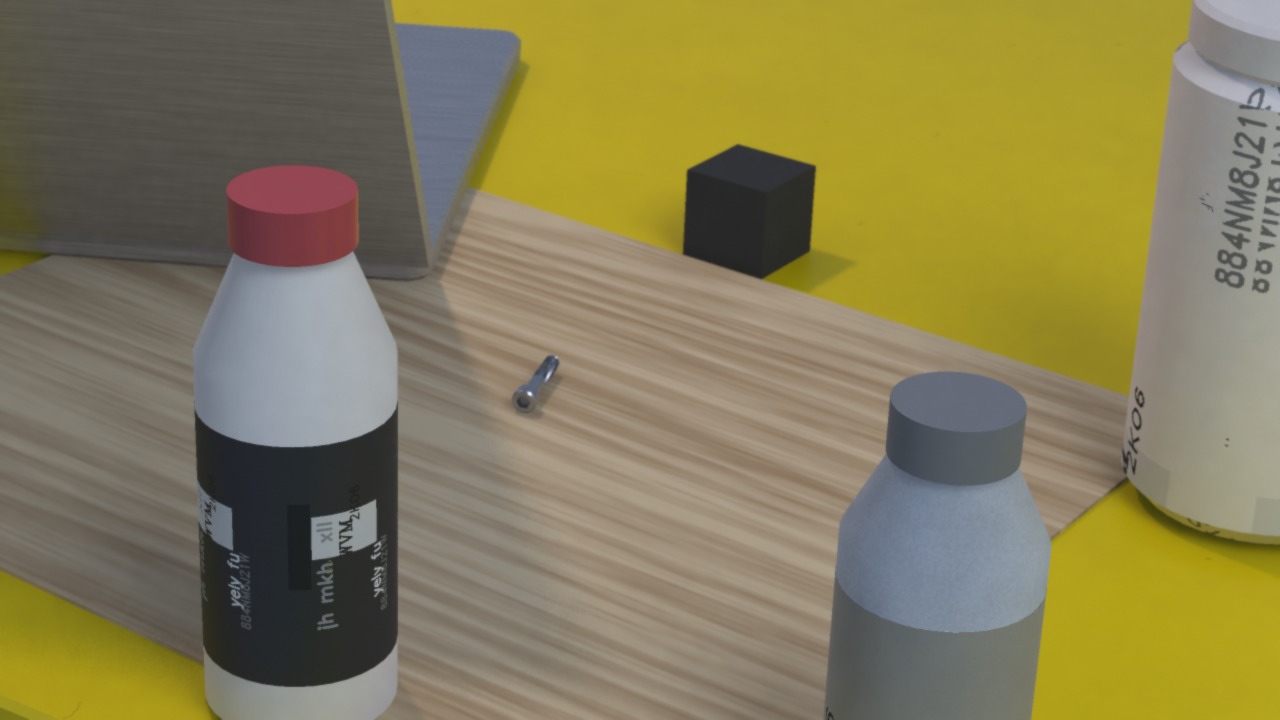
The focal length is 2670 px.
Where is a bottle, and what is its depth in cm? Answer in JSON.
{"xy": [941, 563], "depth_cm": 58.0}
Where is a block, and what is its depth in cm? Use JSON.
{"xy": [749, 210], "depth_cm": 91.0}
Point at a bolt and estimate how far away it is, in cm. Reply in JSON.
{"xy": [534, 386], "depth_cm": 81.9}
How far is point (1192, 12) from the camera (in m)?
0.727
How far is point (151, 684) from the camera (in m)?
0.673
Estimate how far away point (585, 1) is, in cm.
118.8
